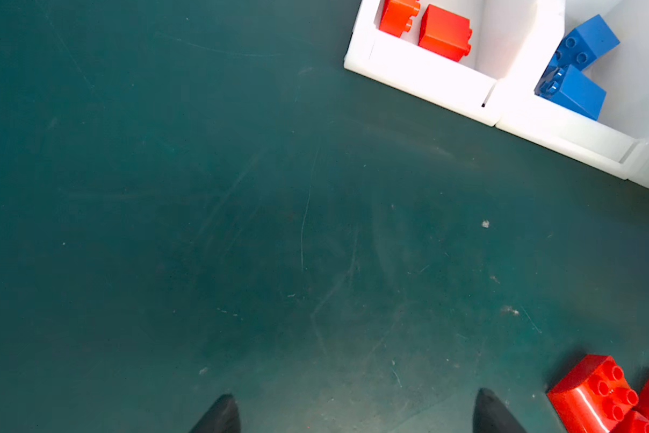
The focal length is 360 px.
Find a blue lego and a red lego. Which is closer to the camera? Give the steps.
Blue lego: pixel (592, 40), depth ≈ 30.8 cm
Red lego: pixel (592, 398), depth ≈ 23.1 cm
Comparison: 23.1 < 30.8
Answer: red lego
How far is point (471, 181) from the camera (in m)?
0.28
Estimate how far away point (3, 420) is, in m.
0.17
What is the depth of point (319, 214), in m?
0.24
